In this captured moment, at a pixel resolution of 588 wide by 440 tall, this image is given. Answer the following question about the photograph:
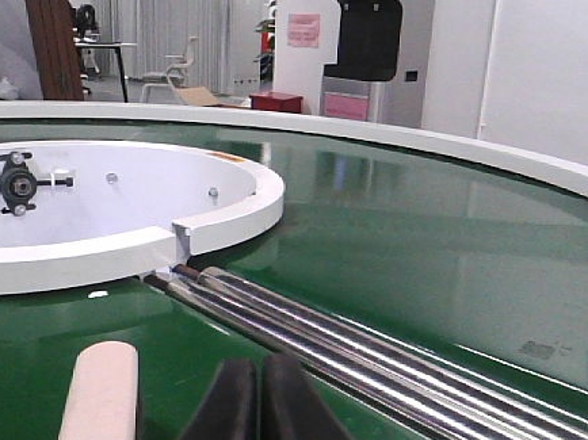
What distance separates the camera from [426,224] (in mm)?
914

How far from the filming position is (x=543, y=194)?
3.639 ft

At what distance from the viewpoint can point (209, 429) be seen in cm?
8.8

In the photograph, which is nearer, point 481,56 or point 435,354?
point 435,354

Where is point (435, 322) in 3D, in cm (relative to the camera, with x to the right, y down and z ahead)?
(12.7, 9.3, 61.0)

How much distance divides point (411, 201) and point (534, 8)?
8.783 feet

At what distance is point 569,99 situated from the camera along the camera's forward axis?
129.76 inches

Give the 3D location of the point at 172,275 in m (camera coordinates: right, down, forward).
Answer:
(-0.123, 0.057, 0.673)

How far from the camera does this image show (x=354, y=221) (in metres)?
0.904

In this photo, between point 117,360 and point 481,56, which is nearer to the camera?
point 117,360

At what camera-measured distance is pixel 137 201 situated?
1.136 metres

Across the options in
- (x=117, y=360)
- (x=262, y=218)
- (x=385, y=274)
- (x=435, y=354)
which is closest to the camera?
(x=117, y=360)

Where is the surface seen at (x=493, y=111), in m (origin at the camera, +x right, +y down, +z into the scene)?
(1.022, -0.556, 3.542)

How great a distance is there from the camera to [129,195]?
1137 millimetres

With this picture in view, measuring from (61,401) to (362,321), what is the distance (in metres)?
0.272

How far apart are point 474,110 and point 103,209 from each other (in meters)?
2.831

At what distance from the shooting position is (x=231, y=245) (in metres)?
0.781

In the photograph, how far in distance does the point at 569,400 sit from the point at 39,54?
1.838 metres

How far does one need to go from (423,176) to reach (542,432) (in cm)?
78.2

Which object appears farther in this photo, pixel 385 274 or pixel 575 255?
pixel 575 255

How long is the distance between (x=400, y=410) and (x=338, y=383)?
52 millimetres

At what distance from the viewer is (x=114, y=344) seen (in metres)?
0.408

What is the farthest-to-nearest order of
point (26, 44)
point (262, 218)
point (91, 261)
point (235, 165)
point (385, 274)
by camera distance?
point (26, 44)
point (235, 165)
point (262, 218)
point (385, 274)
point (91, 261)
